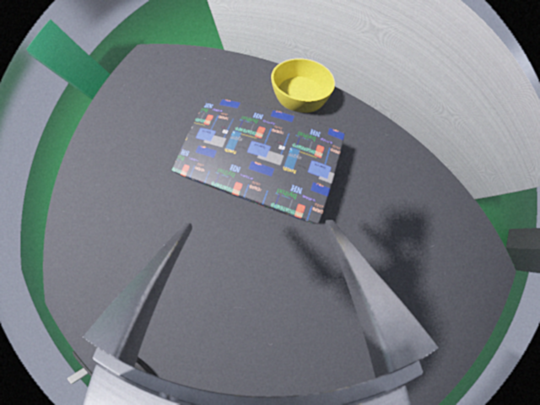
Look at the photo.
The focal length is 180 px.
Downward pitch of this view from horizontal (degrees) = 83
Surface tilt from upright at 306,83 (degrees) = 90
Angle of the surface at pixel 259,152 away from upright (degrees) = 90
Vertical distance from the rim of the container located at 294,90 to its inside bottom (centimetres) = 3.5
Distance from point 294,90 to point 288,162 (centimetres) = 14.1
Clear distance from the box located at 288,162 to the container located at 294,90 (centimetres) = 3.0
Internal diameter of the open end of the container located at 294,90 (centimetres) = 8.2
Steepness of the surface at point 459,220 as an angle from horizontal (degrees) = 0
